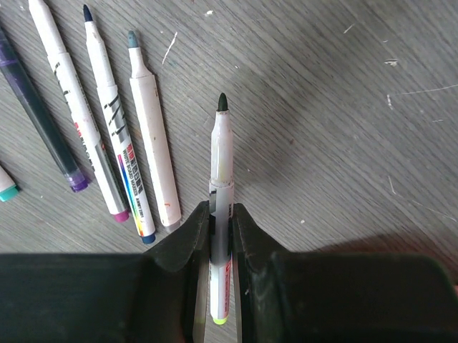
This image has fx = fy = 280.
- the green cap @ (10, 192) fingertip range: 14 centimeters.
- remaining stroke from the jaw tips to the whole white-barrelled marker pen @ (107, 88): 4 centimeters.
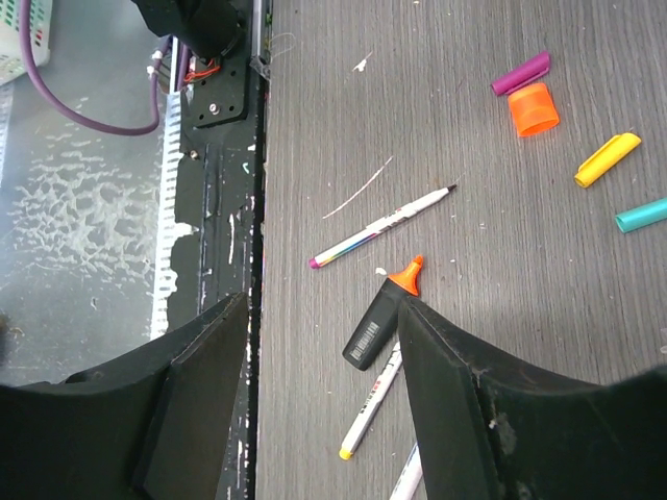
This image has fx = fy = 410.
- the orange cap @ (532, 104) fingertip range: 24 centimeters.
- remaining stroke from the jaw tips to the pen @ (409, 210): 15 centimeters.
